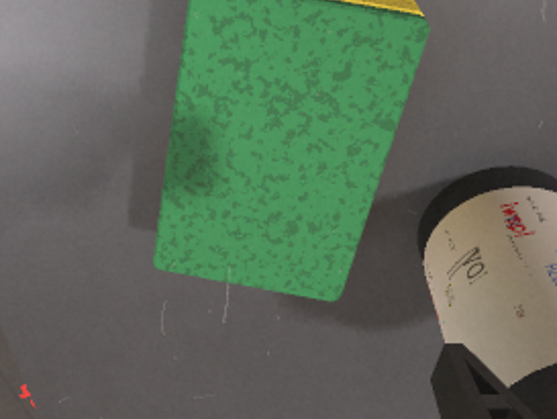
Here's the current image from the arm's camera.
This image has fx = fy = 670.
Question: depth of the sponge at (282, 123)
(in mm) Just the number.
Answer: 209

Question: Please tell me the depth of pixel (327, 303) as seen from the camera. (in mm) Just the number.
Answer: 296

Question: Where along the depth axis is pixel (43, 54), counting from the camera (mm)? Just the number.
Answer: 233

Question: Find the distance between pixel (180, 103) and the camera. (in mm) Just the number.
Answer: 205

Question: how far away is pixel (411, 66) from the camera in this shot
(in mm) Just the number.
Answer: 199

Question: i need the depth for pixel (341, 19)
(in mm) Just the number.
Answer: 191

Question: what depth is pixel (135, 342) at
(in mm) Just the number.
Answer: 311

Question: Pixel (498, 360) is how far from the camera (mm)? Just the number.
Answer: 194

